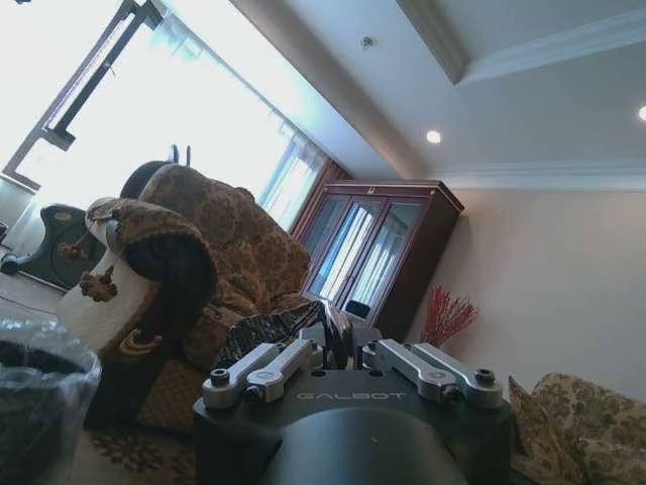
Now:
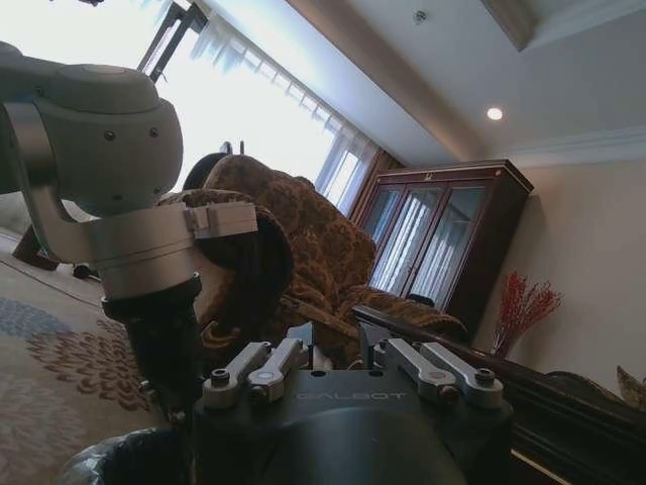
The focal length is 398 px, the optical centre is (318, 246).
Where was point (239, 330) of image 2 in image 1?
[161, 338]
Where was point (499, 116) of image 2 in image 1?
[437, 140]
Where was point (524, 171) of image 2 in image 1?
[456, 192]
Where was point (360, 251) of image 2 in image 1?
[294, 261]
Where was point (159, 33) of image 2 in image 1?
[111, 26]
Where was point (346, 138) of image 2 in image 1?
[297, 146]
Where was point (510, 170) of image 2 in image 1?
[443, 190]
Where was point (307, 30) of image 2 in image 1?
[261, 41]
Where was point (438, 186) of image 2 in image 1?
[379, 200]
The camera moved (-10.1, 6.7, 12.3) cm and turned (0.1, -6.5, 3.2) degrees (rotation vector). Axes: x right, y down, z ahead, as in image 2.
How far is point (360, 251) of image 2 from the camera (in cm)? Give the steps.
Same point in image 1: (294, 261)
Lens distortion: small
Corrected for the turn = (294, 261) rotated by (-0.1, 6.5, -3.2) degrees = (340, 262)
Disparity in x = 340 - 360 = -20 px
Pixels from centre = 340 - 318 = 22 px
Depth = (focal length * move right - pixels from centre * move ahead) / disparity = (398 * (-10.1) - 22 * 12.3) / (-20) = (-4019.8 - 270.6) / (-20) = -4290.4 / (-20) = 214.5 cm
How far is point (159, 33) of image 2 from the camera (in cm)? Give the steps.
Same point in image 1: (111, 26)
Lens distortion: small
Corrected for the turn = (111, 26) rotated by (-0.1, 6.5, -3.2) degrees = (154, 48)
Disparity in y = 48 - 33 = 15 px
Pixels from centre = 48 - 246 = -198 px
Depth = (focal length * move down - pixels from centre * move ahead) / disparity = (398 * 6.7 - (-198) * 12.3) / 15 = (2666.6 - (-2435.4)) / 15 = 5102 / 15 = 340.1 cm
